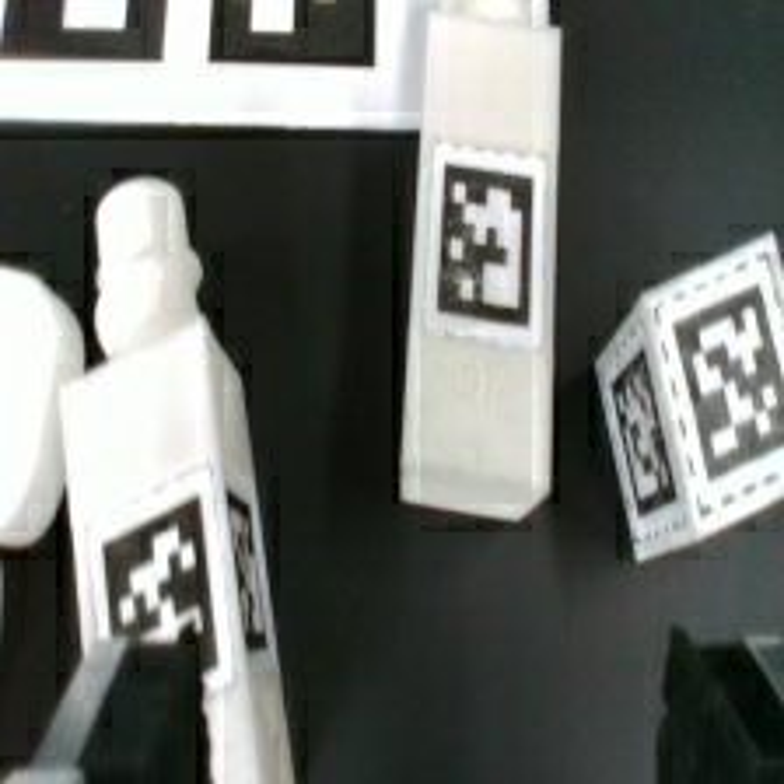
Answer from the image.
Prompt: Do you know how wide the square tag at <484, 243> is?
Response: About 2.4 cm.

